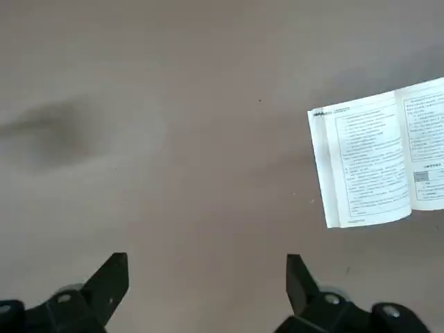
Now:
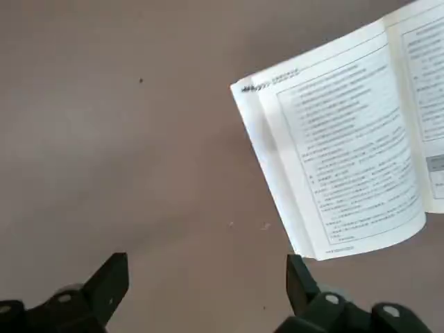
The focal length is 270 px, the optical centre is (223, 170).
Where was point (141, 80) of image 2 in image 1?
[259, 99]
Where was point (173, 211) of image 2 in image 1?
[258, 178]
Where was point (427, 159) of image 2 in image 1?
[414, 173]
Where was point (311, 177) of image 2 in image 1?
[346, 169]
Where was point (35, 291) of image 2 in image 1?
[155, 217]
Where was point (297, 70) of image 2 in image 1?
[348, 107]
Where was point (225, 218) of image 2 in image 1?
[287, 190]
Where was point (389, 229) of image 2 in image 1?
[388, 211]
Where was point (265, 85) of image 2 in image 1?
[329, 113]
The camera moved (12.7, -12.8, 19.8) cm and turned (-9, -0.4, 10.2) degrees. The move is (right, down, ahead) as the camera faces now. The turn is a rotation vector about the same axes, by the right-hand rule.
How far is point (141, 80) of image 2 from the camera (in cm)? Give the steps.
Match in image 1: (259, 99)
Lens distortion: small
Without the rotation = (259, 99) rotated by (9, 0.4, -10.2) degrees = (245, 46)
Shift in x = 245 - 141 = 104 px
Pixels from centre = 245 - 223 = 22 px
Depth = (focal length * move right - pixels from centre * move ahead) / shift = (270 * 12.7 - 22 * 19.8) / 104 = (3429 - 435.6) / 104 = 2993.4 / 104 = 28.8 cm
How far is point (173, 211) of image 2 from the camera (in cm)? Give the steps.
Match in image 1: (258, 178)
Lens distortion: small
Without the rotation = (258, 178) rotated by (9, 0.4, -10.2) degrees = (257, 129)
Shift in x = 257 - 173 = 84 px
Pixels from centre = 257 - 223 = 34 px
Depth = (focal length * move right - pixels from centre * move ahead) / shift = (270 * 12.7 - 34 * 19.8) / 84 = (3429 - 673.2) / 84 = 2755.8 / 84 = 32.8 cm
